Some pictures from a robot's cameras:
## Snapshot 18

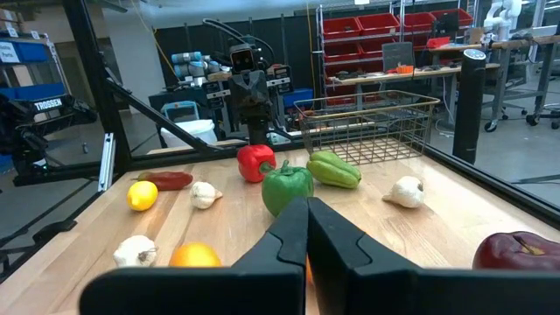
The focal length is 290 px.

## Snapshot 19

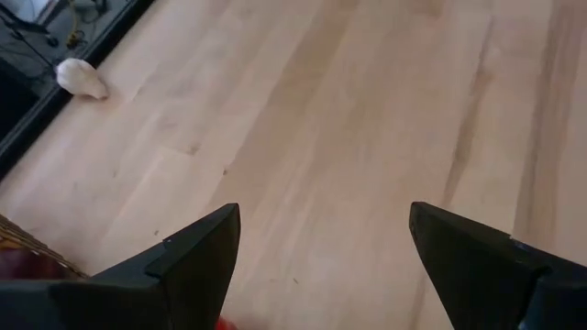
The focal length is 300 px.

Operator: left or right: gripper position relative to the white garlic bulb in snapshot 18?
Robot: Left.
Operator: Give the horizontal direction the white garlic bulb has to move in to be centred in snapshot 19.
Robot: Right.
